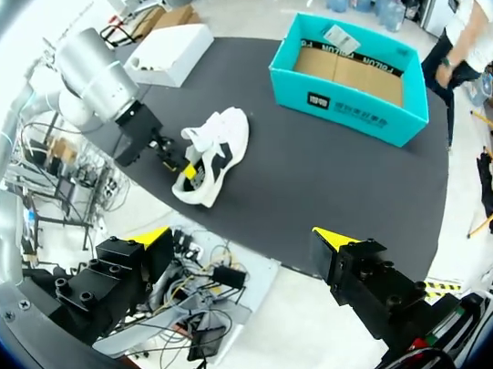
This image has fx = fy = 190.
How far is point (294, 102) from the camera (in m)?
0.497
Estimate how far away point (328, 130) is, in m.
0.492
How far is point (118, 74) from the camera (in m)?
0.259
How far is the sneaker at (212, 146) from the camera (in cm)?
50.8
